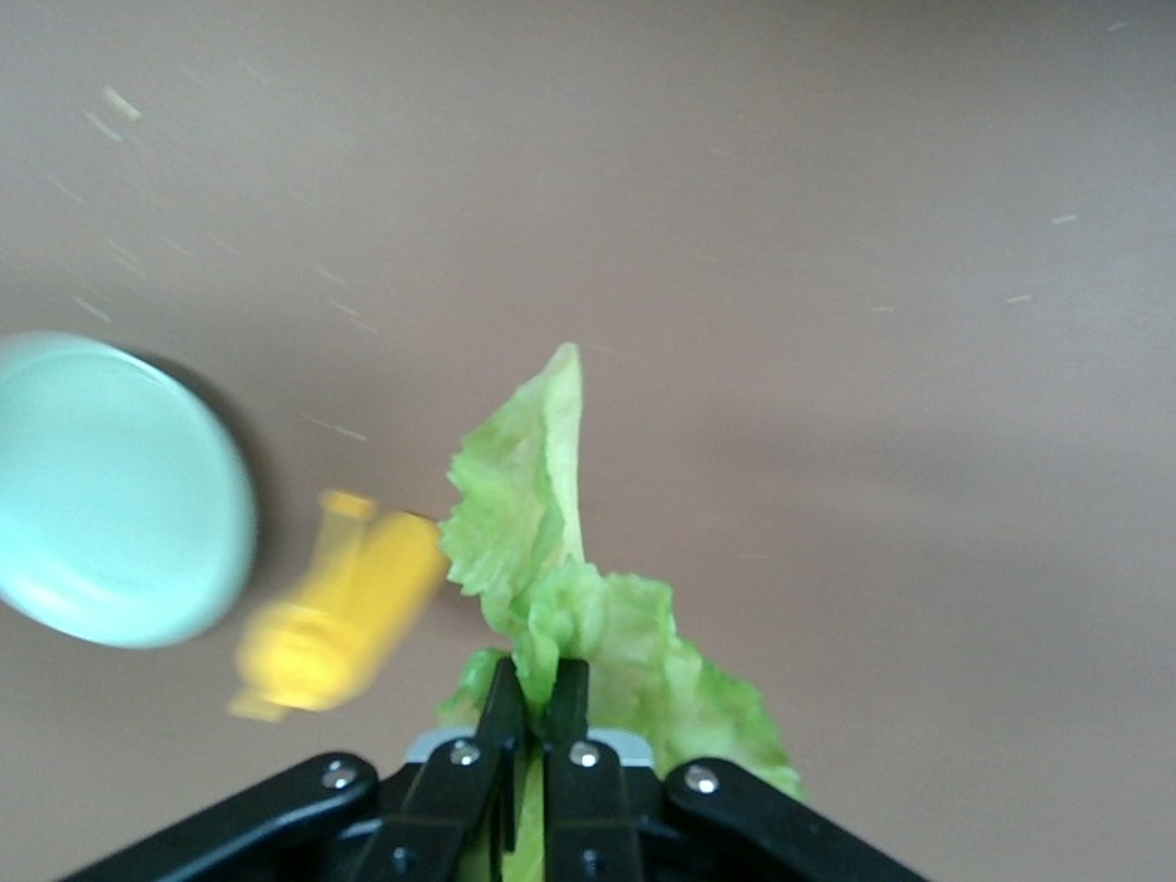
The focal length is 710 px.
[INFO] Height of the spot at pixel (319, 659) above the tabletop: 5 in
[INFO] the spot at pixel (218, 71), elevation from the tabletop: 0 in
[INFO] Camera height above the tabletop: 16 in
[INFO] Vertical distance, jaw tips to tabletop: 11 in
